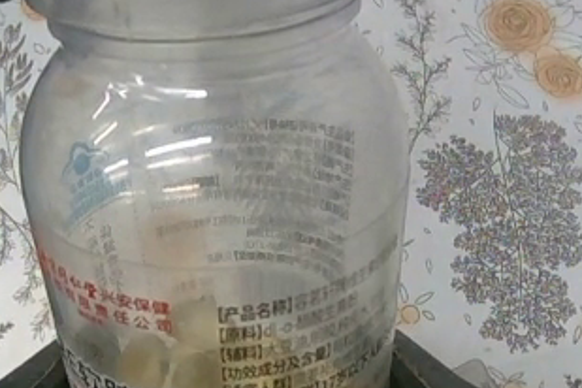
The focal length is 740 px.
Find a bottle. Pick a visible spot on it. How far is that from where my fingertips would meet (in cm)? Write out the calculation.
Where the fingertips would meet: pixel (230, 343), depth ≈ 14.9 cm
Bottle: pixel (213, 149), depth ≈ 7.9 cm
Ahead = object depth - fingertip depth = 7.9 - 14.9 = -7.0 cm
Right of the fingertips ≈ -0.1 cm
Down from the fingertips ≈ -3.0 cm
Distance = sqrt(ahead^2 + right^2 + down^2) = sqrt((-7.0)^2 + (-0.1)^2 + (-3.0)^2) = 7.6 cm
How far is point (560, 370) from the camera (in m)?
0.359
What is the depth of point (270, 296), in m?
0.086
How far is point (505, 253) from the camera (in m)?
0.381
